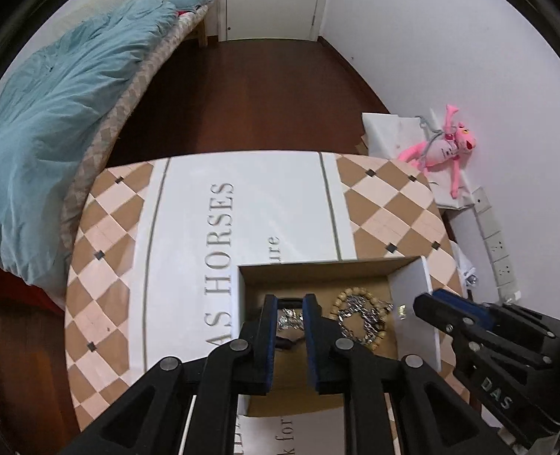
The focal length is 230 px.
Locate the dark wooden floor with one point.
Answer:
[247,93]

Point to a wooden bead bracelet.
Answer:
[353, 293]

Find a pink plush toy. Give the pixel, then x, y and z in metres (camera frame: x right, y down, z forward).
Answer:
[444,145], at (0.570, -0.300, 0.606)

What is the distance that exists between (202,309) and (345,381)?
0.193 m

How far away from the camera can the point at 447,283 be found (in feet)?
0.825

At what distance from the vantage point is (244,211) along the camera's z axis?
27.3 cm

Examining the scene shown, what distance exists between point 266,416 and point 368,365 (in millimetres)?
115

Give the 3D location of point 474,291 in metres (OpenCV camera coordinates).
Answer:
(0.736, 0.228, 0.604)

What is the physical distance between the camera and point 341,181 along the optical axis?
0.307 meters

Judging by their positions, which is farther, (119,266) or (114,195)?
(114,195)

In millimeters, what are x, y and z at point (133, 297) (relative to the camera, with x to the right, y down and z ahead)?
(-170, 78, 214)

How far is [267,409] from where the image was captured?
134mm

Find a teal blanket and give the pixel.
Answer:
(62, 111)

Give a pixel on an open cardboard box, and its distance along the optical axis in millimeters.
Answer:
[314,273], 204 millimeters

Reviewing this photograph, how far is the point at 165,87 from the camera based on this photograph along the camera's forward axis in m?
1.136

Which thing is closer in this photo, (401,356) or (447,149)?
(401,356)

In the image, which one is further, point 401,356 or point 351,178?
point 351,178

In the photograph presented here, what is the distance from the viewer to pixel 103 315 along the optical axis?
19.8 cm

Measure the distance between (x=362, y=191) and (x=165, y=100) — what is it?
1299 mm

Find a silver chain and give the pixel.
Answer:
(362, 317)

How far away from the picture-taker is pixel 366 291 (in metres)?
0.234

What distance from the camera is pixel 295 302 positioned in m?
0.214

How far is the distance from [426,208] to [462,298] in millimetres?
222
